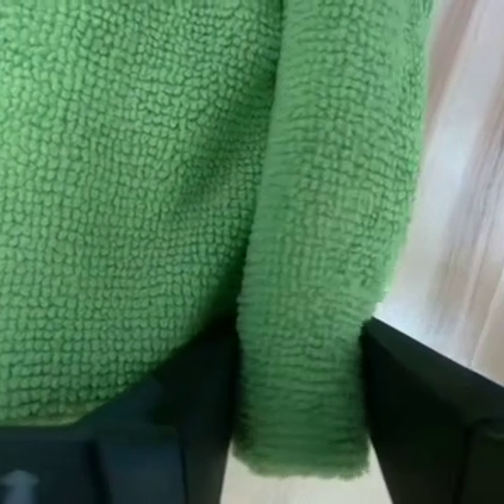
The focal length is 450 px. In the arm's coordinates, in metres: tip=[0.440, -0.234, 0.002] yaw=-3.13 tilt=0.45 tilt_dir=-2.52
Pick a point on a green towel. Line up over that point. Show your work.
Green towel: pixel (101, 170)
Going straight down, the gripper lands at: (289, 335)
Error right in the picture ~ -0.042 m
Error up in the picture ~ 0.038 m
Picture right, in the arm's axes = (cos(yaw), sin(yaw)) = (cos(-3.13), sin(-3.13)) = (-1.000, -0.012)
Picture up, in the arm's axes = (-sin(yaw), cos(yaw)) = (0.012, -1.000)
Move = error right * picture right + error up * picture up = -0.042 * (-1.000, -0.012) + 0.038 * (0.012, -1.000) = (0.042, -0.037) m
Goal = tip + move = (0.440, -0.234) + (0.042, -0.037) = (0.482, -0.271) m
Length of the move = sqrt(0.042**2 + (-0.037)**2) = 0.056 m
Already lined up (within 0.02 m)? 0.056 >= 0.02, so no
